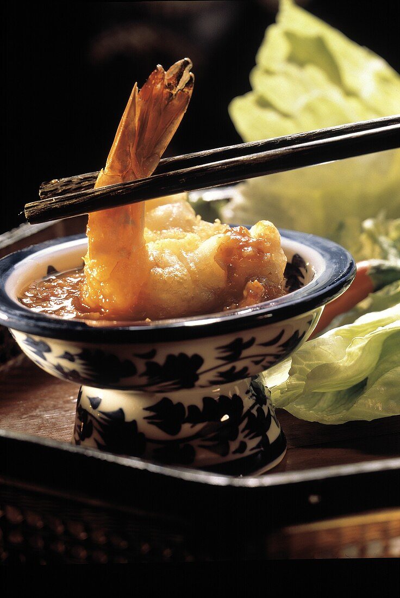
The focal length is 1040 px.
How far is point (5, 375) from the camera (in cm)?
36.3
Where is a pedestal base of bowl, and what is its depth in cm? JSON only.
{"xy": [186, 425], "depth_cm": 28.2}
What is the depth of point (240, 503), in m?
0.24
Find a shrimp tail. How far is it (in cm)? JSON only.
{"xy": [124, 166], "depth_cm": 28.3}
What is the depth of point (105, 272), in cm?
27.5
